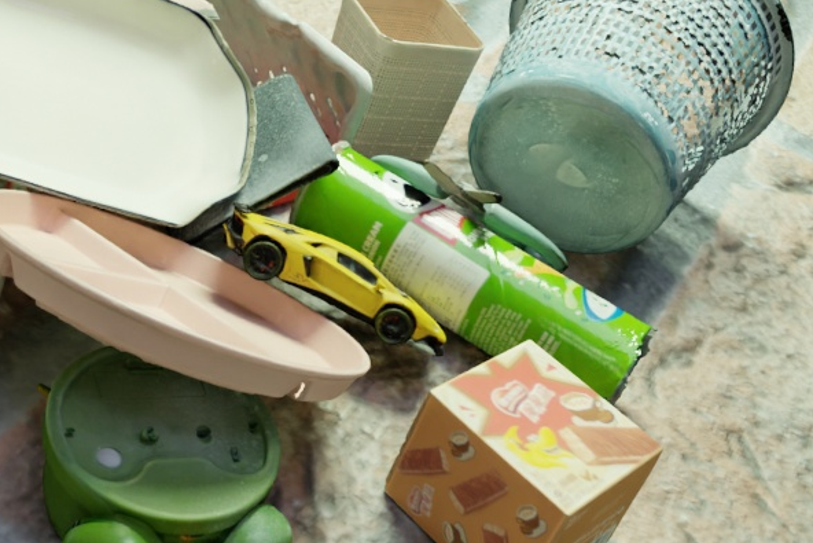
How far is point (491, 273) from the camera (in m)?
0.772
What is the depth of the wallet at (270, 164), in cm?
83.5
